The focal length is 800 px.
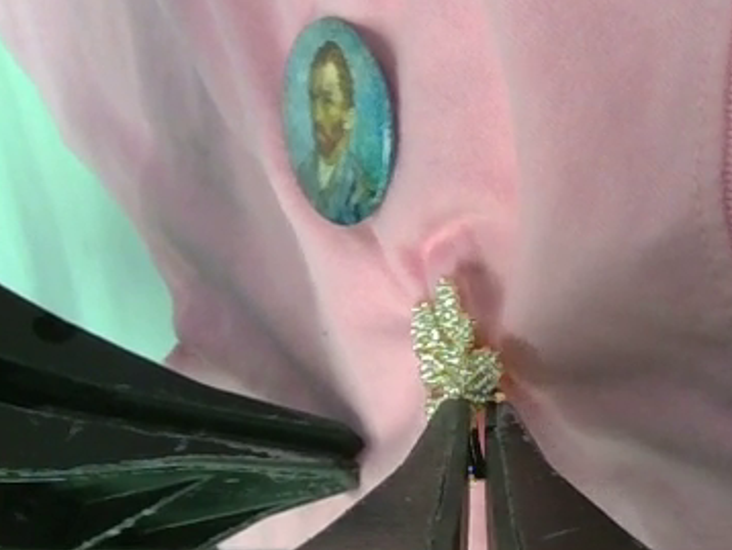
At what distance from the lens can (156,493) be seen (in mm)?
214

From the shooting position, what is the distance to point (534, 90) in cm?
13.0

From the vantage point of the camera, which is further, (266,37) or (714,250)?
(266,37)

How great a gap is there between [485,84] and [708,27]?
0.152 feet

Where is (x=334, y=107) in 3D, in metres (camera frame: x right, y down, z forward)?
(-0.006, -0.036, 0.179)

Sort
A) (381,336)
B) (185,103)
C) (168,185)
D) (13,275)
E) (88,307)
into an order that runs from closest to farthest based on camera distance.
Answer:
(381,336), (185,103), (168,185), (88,307), (13,275)

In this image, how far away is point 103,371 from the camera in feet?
0.681

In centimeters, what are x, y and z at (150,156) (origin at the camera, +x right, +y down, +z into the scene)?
(-7.3, -4.1, 29.3)

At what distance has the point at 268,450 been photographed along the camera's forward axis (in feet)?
0.676

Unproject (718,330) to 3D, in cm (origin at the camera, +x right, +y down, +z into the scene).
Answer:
(5.1, 0.8, 10.9)

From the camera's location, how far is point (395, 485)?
0.326 feet

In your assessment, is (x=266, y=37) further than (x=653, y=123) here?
Yes

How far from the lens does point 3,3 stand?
1.323ft

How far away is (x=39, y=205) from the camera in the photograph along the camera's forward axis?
47.8 centimetres

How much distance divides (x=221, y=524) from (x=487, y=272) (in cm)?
11.9

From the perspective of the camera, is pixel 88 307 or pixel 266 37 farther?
pixel 88 307

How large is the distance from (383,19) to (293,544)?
0.629 feet

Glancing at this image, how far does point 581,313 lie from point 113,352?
12.8 centimetres

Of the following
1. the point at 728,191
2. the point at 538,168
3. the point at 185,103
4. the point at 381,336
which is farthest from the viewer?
the point at 185,103

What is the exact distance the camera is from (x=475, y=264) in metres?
0.156

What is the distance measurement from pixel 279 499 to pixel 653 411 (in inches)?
4.91

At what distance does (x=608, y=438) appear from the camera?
0.135 meters

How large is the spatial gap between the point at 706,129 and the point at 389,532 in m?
0.067
